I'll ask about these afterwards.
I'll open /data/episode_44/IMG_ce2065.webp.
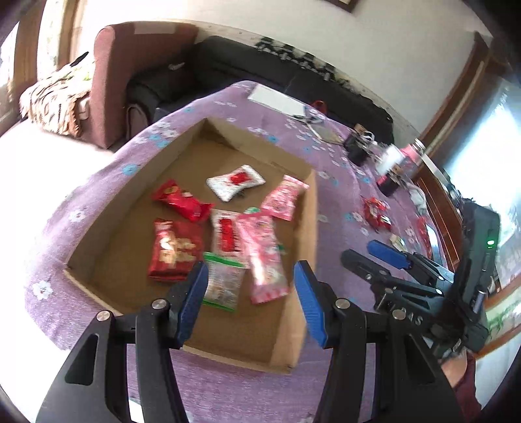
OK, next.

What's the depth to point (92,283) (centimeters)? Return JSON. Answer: {"answer_cm": 13.3}
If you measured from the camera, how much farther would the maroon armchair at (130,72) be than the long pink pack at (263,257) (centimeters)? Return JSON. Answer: {"answer_cm": 66.7}
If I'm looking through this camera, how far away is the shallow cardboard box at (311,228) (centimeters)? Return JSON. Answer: {"answer_cm": 24.1}
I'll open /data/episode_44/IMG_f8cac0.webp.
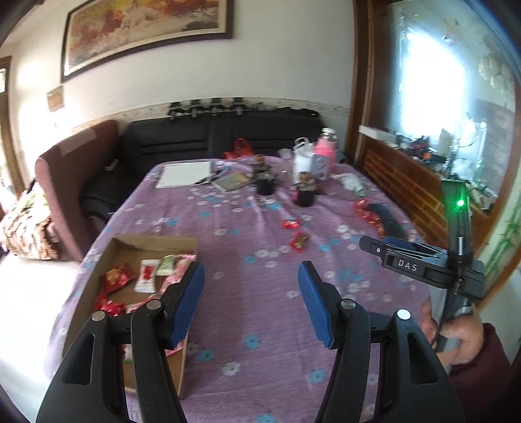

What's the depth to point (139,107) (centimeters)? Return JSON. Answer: {"answer_cm": 149.7}
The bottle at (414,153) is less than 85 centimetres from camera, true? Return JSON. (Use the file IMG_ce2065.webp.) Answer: {"answer": true}
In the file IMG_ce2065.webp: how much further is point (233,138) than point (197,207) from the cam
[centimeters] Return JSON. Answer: {"answer_cm": 11.2}
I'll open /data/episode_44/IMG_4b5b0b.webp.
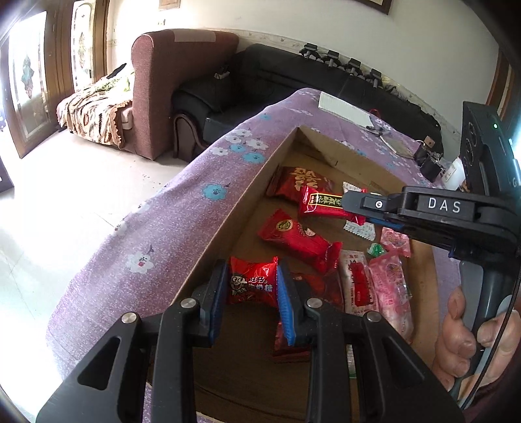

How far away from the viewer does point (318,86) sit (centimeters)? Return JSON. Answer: {"answer_cm": 119.6}
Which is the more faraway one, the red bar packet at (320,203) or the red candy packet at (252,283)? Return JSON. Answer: {"answer": "red bar packet"}
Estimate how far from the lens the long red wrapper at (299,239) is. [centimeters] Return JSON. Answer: {"answer_cm": 15.3}
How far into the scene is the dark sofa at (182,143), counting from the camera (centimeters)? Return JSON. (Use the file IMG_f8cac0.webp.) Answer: {"answer_cm": 150.6}
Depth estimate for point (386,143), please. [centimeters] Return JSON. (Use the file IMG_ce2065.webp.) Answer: {"answer_cm": 140.7}
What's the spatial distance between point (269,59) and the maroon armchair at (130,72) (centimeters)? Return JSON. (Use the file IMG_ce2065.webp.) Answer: {"answer_cm": 101.7}
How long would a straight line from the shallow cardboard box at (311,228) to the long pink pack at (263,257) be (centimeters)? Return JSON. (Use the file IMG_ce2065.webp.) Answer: {"answer_cm": 7.9}
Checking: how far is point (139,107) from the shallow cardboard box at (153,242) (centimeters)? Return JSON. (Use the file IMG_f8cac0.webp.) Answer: {"answer_cm": 175.2}
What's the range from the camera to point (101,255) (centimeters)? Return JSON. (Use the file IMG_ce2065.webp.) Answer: {"answer_cm": 15.1}
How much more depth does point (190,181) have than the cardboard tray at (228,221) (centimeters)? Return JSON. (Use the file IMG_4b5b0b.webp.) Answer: {"answer_cm": 5.7}
